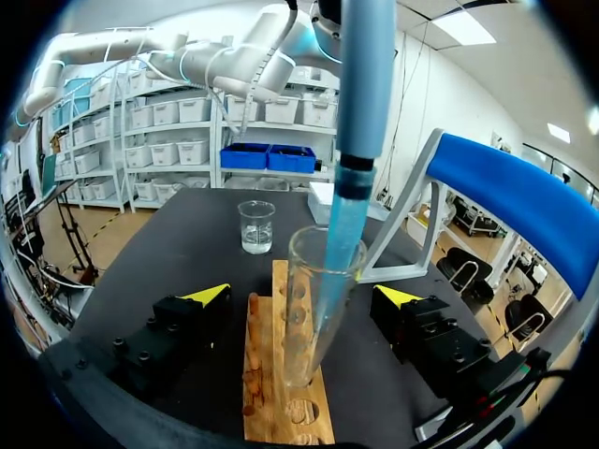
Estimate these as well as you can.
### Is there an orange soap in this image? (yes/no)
No

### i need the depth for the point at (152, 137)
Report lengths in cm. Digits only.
171.7

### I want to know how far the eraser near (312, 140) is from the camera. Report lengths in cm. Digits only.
Not visible

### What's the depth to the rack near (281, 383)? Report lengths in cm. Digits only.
10.2

